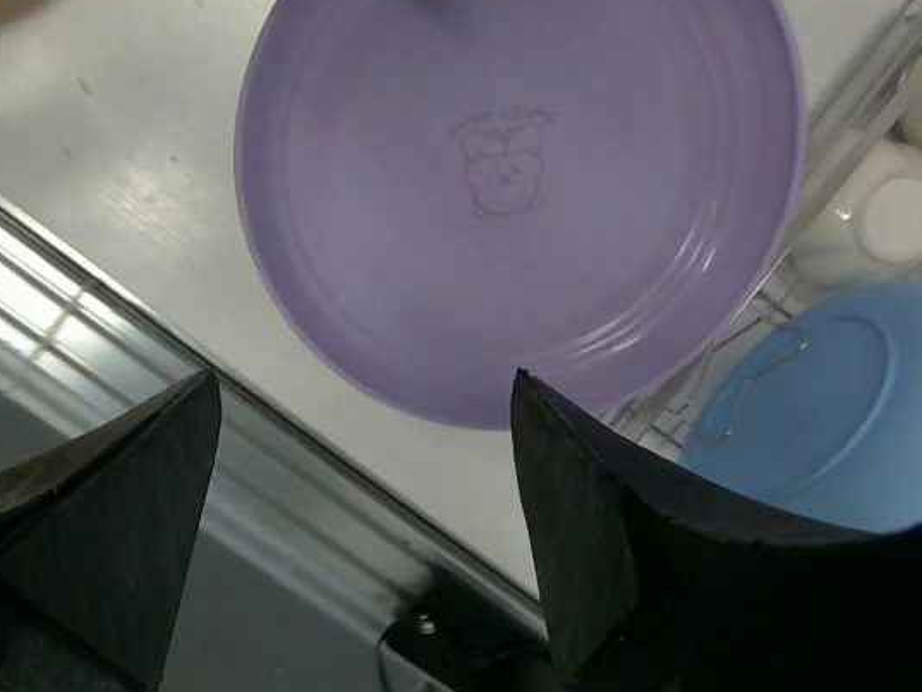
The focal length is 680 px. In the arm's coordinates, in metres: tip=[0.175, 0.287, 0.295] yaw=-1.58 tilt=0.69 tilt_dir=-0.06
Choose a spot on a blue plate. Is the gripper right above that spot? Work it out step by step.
Blue plate: pixel (809, 430)
Going straight down, the gripper lands at: (364, 298)
Gap right in the picture ≈ 0.212 m
Gap up in the picture ≈ -0.072 m
Picture right, in the arm's axes = (cos(yaw), sin(yaw)) = (cos(-1.58), sin(-1.58)) = (-0.009, -1.000)
Picture up, in the arm's axes = (-sin(yaw), cos(yaw)) = (1.000, -0.009)
Move = gap right · picture right + gap up · picture up = 0.212 · (-0.009, -1.000) + (-0.072) · (1.000, -0.009) = (-0.074, -0.211) m
New position = tip + move = (0.175, 0.287) + (-0.074, -0.211) = (0.101, 0.076) m
Distance to move = √((-0.074)² + (-0.211)²) = 0.224 m
Lined up (within 0.02 m)? 0.224 ≥ 0.02, so no
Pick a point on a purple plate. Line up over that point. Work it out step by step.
Purple plate: pixel (519, 146)
Going straight down, the gripper lands at: (364, 298)
Gap right in the picture ≈ 0.058 m
Gap up in the picture ≈ 0.058 m
Picture right, in the arm's axes = (cos(yaw), sin(yaw)) = (cos(-1.58), sin(-1.58)) = (-0.009, -1.000)
Picture up, in the arm's axes = (-sin(yaw), cos(yaw)) = (1.000, -0.009)
Move = gap right · picture right + gap up · picture up = 0.058 · (-0.009, -1.000) + 0.058 · (1.000, -0.009) = (0.057, -0.059) m
New position = tip + move = (0.175, 0.287) + (0.057, -0.059) = (0.232, 0.228) m
Distance to move = √(0.057² + (-0.059)²) = 0.082 m
Already lined up (within 0.02 m)? 0.082 ≥ 0.02, so no
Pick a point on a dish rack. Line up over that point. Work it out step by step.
Dish rack: pixel (874, 95)
Going straight down, the gripper lands at: (364, 298)
Gap right in the picture ≈ 0.310 m
Gap up in the picture ≈ 0.096 m
Picture right, in the arm's axes = (cos(yaw), sin(yaw)) = (cos(-1.58), sin(-1.58)) = (-0.009, -1.000)
Picture up, in the arm's axes = (-sin(yaw), cos(yaw)) = (1.000, -0.009)
Move = gap right · picture right + gap up · picture up = 0.310 · (-0.009, -1.000) + 0.096 · (1.000, -0.009) = (0.093, -0.311) m
New position = tip + move = (0.175, 0.287) + (0.093, -0.311) = (0.268, -0.024) m
Distance to move = √(0.093² + (-0.311)²) = 0.325 m
Already lined up (within 0.02 m)? 0.325 ≥ 0.02, so no
